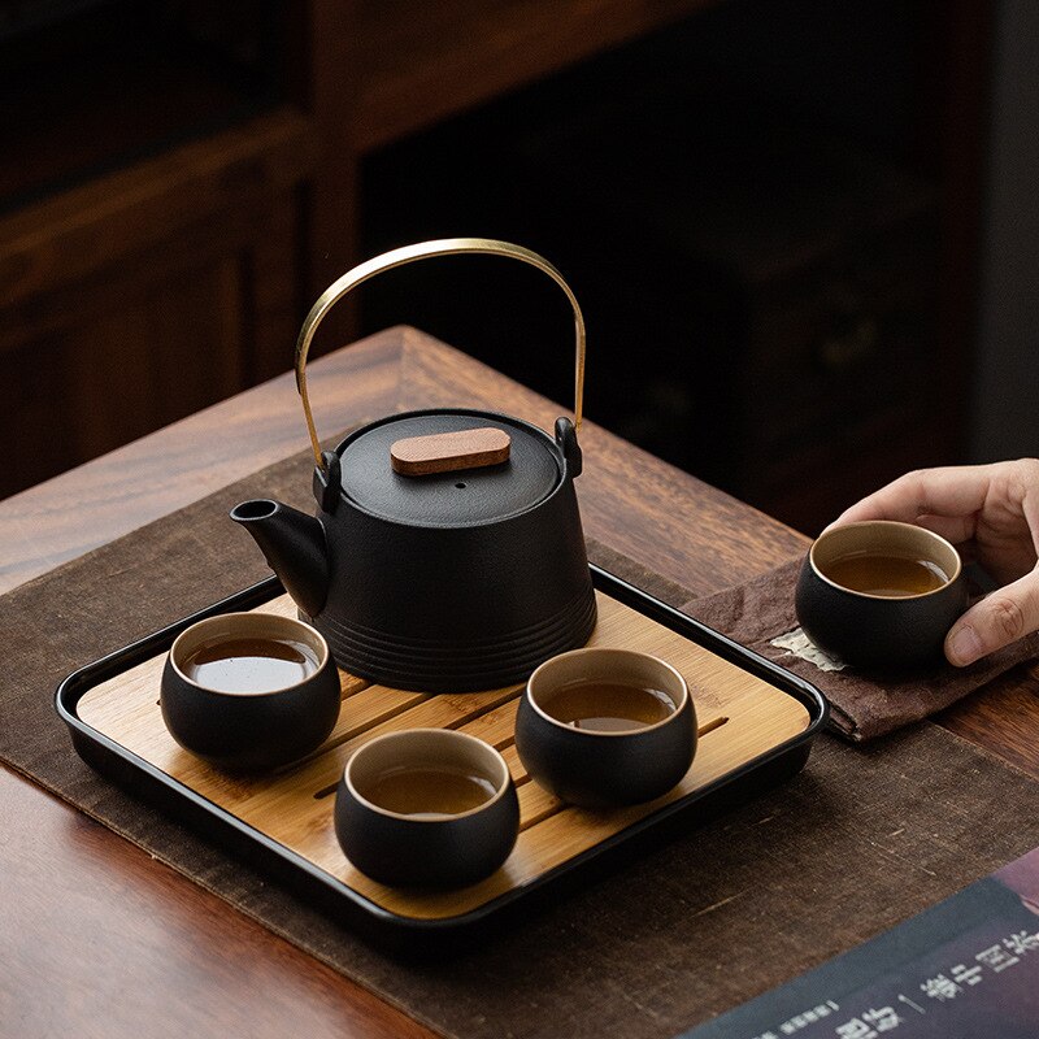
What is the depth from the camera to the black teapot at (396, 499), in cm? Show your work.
Edges: (419, 242), (419, 691)
Actual span across the line of sight ≈ 18.1 cm
Span in the image = 691 − 242 = 449 px
Focal length ≈ 4300 px
Distance from the camera = focal length × actual span / span in the image = 4300 × 18.1 / 449 = 173.3 cm
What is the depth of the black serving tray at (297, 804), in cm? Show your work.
Edges: (55, 698), (823, 722)
Actual span across the line of sight ≈ 30.1 cm
Span in the image = √((823 − 55)² + (722 − 698)²) = 768 px
Distance from the camera = focal length × actual span / span in the image = 4300 × 30.1 / 768 = 168.5 cm
